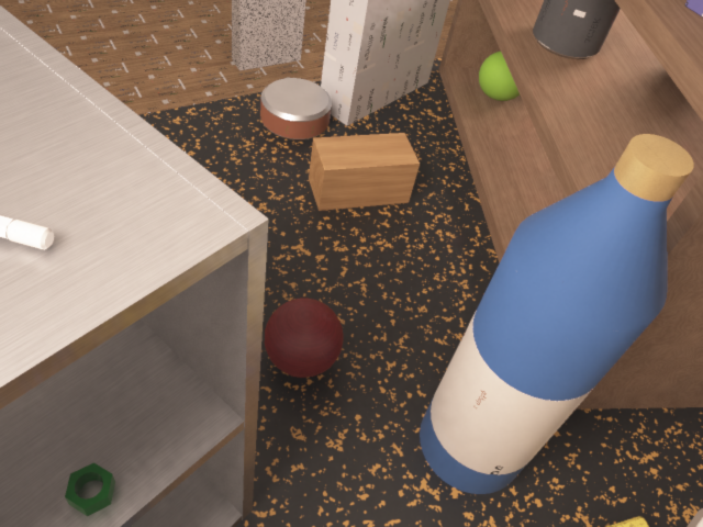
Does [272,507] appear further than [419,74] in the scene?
No

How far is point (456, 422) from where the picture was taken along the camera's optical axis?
0.442 metres

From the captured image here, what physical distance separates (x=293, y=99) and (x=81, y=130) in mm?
517

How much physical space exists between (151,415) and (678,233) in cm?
33.0

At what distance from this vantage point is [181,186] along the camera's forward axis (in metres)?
0.233

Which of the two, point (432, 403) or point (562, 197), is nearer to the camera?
point (432, 403)

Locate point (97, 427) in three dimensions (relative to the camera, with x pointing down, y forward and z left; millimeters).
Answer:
(85, 322, 132)

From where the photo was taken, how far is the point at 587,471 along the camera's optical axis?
51.9 centimetres

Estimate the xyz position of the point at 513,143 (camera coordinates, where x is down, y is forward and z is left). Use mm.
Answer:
(-150, 775, -202)

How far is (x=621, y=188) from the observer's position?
29.5cm

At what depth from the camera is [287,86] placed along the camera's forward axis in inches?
29.77

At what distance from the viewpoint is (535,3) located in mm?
719

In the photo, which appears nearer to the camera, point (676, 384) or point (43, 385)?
point (43, 385)

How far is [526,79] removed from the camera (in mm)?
607

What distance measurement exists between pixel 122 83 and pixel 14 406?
2098 mm

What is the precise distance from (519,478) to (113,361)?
33.6cm

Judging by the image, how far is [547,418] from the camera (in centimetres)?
39.5
